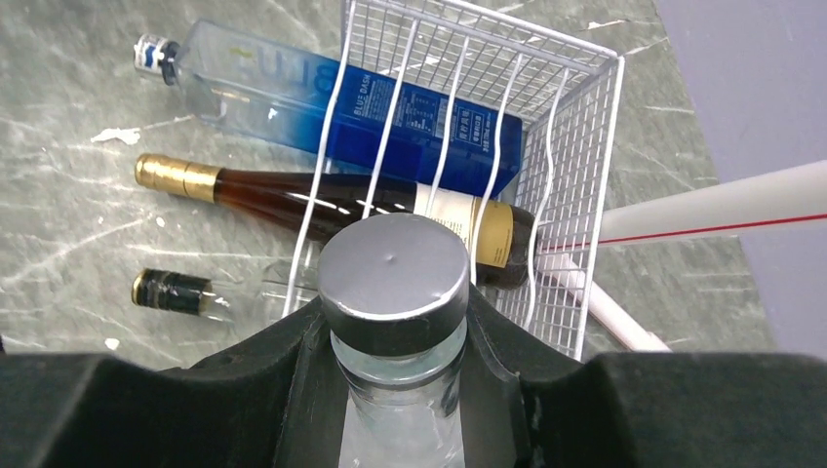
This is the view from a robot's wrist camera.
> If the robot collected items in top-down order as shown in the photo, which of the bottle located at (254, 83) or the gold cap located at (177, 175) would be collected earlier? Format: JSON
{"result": "the bottle"}
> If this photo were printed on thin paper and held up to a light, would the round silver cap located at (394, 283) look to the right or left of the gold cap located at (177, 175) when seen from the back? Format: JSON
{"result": "left"}
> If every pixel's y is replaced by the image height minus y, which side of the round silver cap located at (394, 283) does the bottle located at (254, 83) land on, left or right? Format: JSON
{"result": "left"}
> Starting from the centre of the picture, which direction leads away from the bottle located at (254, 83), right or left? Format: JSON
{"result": "right"}
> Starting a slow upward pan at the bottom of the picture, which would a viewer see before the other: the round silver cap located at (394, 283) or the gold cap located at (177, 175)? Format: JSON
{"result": "the round silver cap"}
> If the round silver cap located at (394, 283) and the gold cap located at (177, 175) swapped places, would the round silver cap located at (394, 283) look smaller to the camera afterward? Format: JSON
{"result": "yes"}
